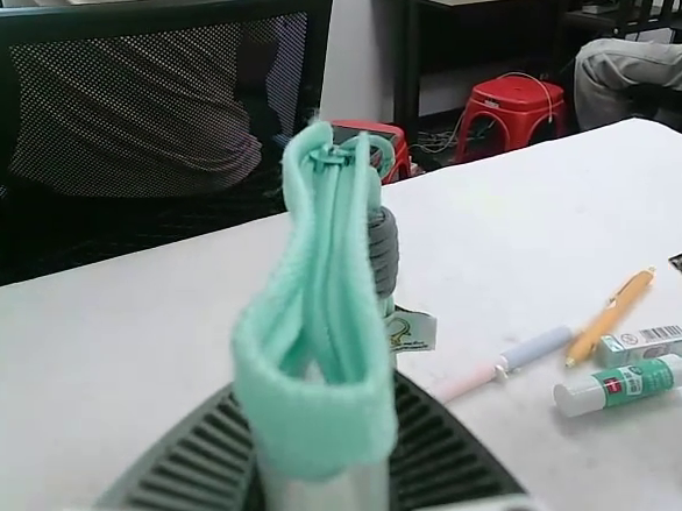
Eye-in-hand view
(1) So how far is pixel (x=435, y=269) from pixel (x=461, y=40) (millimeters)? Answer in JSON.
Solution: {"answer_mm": 1816}
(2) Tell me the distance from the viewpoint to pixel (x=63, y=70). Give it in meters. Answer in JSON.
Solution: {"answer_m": 0.509}
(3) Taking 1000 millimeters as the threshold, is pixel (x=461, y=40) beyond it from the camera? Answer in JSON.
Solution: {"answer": true}
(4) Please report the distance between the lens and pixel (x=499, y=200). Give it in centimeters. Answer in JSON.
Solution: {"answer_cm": 44.6}
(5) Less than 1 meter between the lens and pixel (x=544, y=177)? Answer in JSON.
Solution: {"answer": true}
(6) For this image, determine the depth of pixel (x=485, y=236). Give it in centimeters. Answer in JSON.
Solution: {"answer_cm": 40.8}
